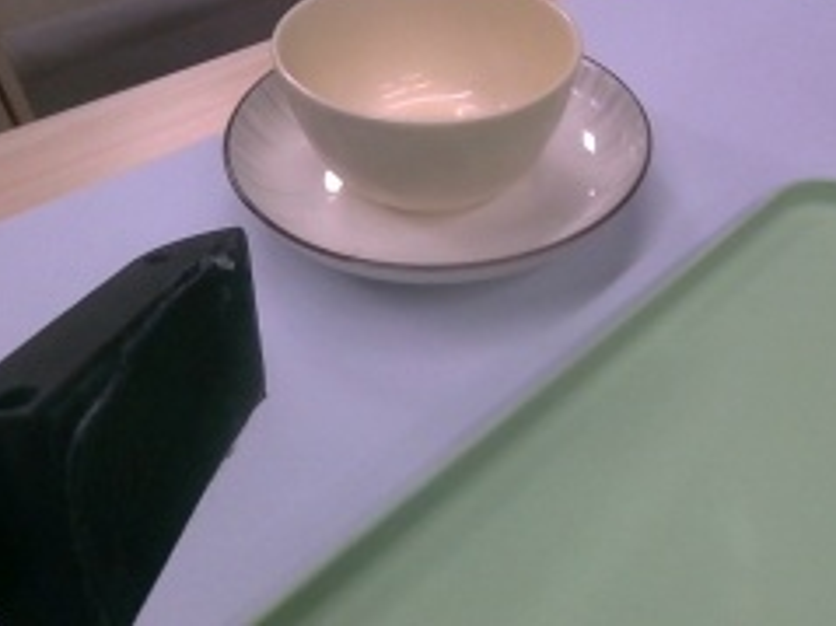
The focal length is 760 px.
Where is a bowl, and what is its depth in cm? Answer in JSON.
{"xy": [424, 57], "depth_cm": 35.9}
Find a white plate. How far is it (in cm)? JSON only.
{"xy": [578, 183], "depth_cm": 33.6}
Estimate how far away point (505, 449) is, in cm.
23.7
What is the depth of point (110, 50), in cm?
151.8
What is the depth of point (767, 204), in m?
0.323
